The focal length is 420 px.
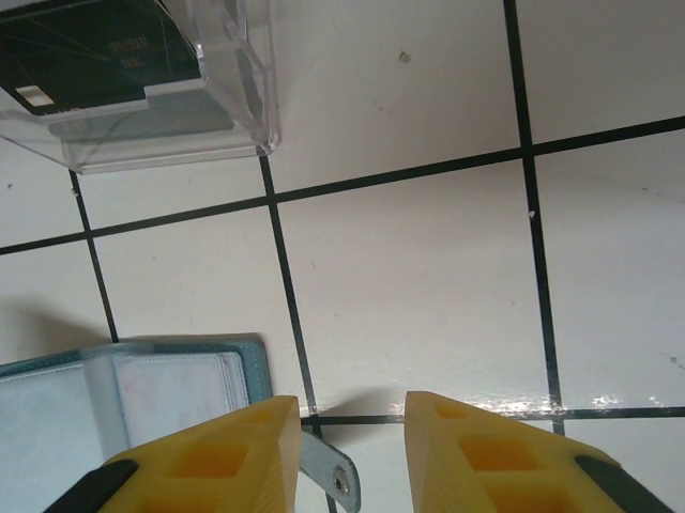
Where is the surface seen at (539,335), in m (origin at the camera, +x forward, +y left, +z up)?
(0.158, -0.074, -0.028)

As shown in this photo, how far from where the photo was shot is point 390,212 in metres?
0.165

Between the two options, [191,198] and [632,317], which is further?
[191,198]

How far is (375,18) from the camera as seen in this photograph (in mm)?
154

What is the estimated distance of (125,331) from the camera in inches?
8.26

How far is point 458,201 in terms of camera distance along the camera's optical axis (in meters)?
0.157

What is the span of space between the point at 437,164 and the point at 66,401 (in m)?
0.205

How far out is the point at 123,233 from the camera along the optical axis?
20.0cm

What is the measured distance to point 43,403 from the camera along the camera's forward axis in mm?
211

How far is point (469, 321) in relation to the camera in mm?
164

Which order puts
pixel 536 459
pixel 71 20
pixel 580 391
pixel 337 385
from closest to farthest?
pixel 536 459 < pixel 71 20 < pixel 580 391 < pixel 337 385

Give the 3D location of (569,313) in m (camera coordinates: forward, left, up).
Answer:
(0.154, -0.083, -0.019)

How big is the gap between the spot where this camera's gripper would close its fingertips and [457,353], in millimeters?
86

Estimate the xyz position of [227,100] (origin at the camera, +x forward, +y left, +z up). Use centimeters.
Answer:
(14.2, 3.9, 5.4)

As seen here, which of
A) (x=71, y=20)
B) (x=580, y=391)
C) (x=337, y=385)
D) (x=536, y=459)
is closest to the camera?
(x=536, y=459)

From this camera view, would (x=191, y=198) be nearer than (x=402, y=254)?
No

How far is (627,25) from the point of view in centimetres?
13.4

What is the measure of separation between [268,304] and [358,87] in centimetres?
9.7

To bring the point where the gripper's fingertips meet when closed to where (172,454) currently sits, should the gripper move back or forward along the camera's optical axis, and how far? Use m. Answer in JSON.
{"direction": "back", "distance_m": 0.027}

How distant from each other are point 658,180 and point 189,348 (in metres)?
0.198

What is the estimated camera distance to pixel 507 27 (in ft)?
0.469

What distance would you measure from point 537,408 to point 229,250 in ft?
0.466

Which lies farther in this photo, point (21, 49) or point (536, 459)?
point (21, 49)

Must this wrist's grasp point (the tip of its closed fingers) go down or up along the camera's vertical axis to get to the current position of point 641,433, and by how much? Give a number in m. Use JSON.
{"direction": "down", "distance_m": 0.029}

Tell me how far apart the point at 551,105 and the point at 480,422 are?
4.63 inches

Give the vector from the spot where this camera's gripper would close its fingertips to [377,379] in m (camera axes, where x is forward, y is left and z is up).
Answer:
(0.085, -0.013, -0.016)

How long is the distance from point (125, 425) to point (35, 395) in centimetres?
5.0
